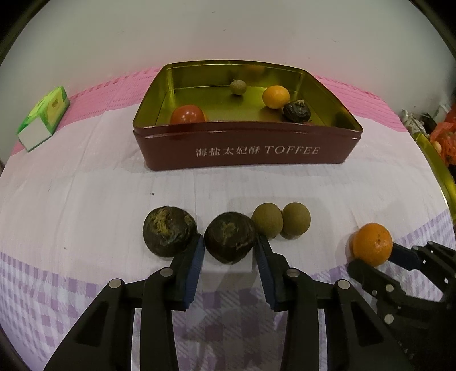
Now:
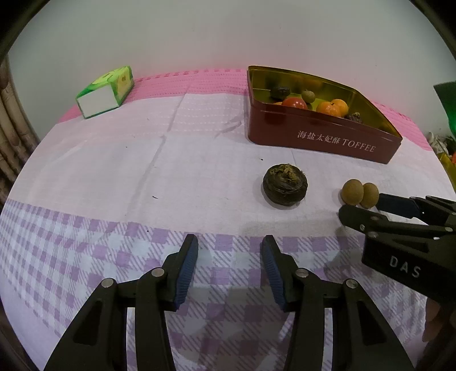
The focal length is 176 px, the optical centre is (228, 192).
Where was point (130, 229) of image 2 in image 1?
[54, 279]
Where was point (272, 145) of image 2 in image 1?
[171, 170]
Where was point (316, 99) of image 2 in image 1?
[253, 87]
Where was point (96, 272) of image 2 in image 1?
[44, 314]
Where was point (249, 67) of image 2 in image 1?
[166, 66]
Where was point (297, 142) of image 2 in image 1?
[201, 160]
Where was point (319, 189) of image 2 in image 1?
hidden
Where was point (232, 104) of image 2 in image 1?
hidden
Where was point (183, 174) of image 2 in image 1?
[83, 221]
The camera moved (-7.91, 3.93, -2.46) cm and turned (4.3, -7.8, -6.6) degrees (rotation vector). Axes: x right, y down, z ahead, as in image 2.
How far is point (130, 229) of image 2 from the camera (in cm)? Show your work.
Same point in image 1: (54, 279)
Lens distortion: too large to triangulate
Depth ~ 12.8 cm
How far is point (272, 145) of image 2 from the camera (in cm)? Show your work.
Same point in image 1: (171, 170)
Lens distortion: small
With the camera's turn undone = (171, 170) rotated by (-4.3, 7.8, 6.6) degrees = (199, 179)
Disparity in x = 199 - 272 = -73 px
Pixels from centre = 199 - 228 = -29 px
Depth = (focal length * move right - pixels from centre * move ahead) / disparity = (176 * (-7.91) - (-29) * (-2.46)) / (-73) = (-1392.16 - 71.34) / (-73) = -1463.5 / (-73) = 20.0 cm
